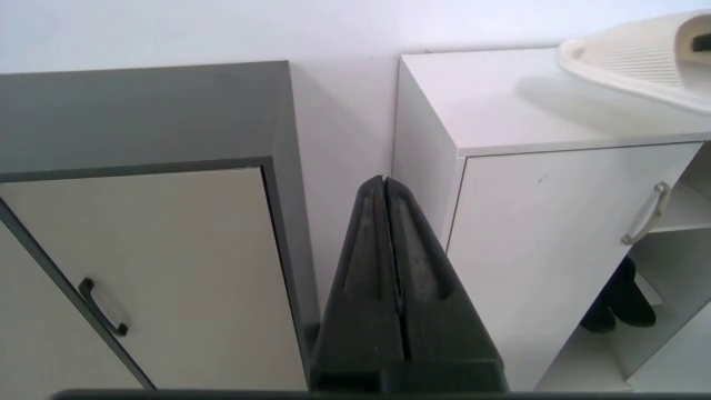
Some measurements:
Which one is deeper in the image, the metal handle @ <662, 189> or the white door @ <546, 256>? The white door
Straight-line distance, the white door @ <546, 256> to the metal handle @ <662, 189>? 14.1 centimeters
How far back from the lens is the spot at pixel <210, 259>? 43.4 centimeters
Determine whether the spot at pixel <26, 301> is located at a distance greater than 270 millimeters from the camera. Yes
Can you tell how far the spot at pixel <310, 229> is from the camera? 77.7 centimeters
